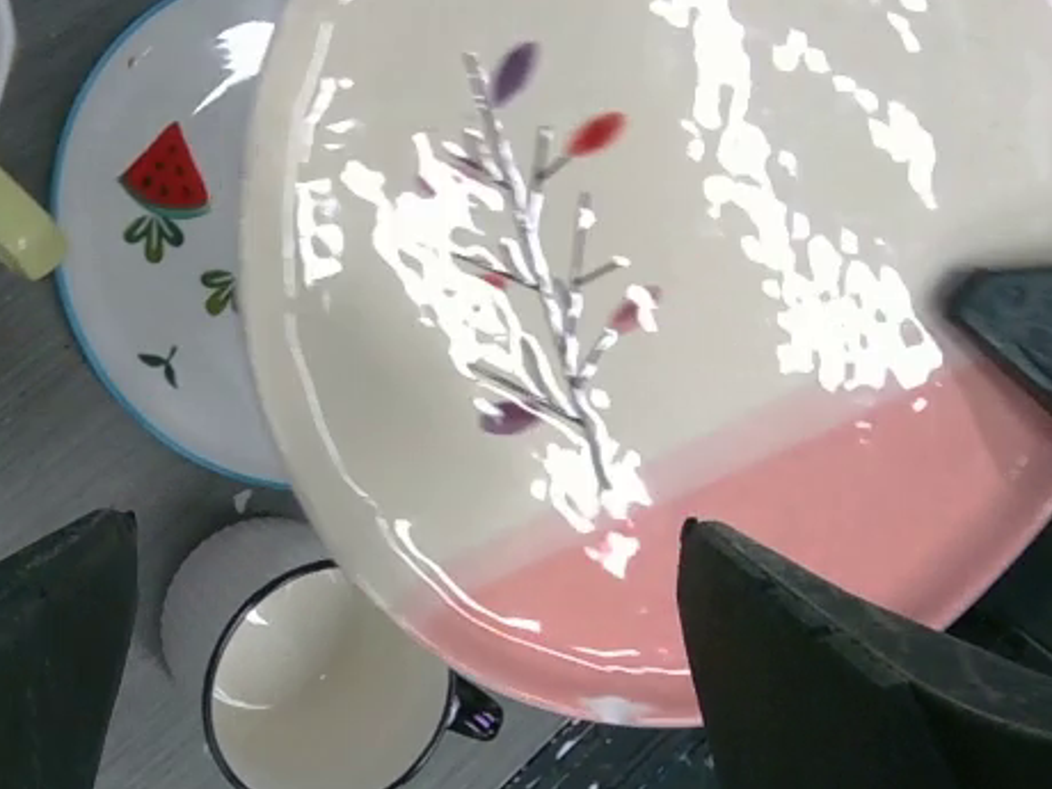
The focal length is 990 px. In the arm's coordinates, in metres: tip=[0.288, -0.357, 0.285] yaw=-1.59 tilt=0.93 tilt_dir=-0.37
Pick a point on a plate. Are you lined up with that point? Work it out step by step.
Plate: at (154, 131)
Going straight down, the gripper lands at: (319, 498)
Offset right in the picture ≈ 0.006 m (measured parallel to the ground, though from here the point appears left of the landing spot)
Offset up in the picture ≈ 0.117 m
Picture right, in the arm's axes = (cos(yaw), sin(yaw)) = (cos(-1.59), sin(-1.59)) = (-0.019, -1.000)
Picture up, in the arm's axes = (-sin(yaw), cos(yaw)) = (1.000, -0.019)
Move = offset right · picture right + offset up · picture up = 0.006 · (-0.019, -1.000) + 0.117 · (1.000, -0.019) = (0.117, -0.008) m
Target = tip + move = (0.288, -0.357) + (0.117, -0.008) = (0.405, -0.365) m
Distance to move = √(0.117² + (-0.008)²) = 0.117 m
Lined up (within 0.02 m)? 0.117 ≥ 0.02, so no
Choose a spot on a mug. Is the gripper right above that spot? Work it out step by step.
Mug: at (323, 691)
Going straight down, the gripper lands at: (319, 498)
Offset right in the picture ≈ 0.063 m
Offset up in the picture ≈ -0.095 m
Picture right, in the arm's axes = (cos(yaw), sin(yaw)) = (cos(-1.59), sin(-1.59)) = (-0.019, -1.000)
Picture up, in the arm's axes = (-sin(yaw), cos(yaw)) = (1.000, -0.019)
Move = offset right · picture right + offset up · picture up = 0.063 · (-0.019, -1.000) + (-0.095) · (1.000, -0.019) = (-0.096, -0.061) m
Target = tip + move = (0.288, -0.357) + (-0.096, -0.061) = (0.192, -0.418) m
Distance to move = √((-0.096)² + (-0.061)²) = 0.114 m
Lined up (within 0.02 m)? 0.114 ≥ 0.02, so no
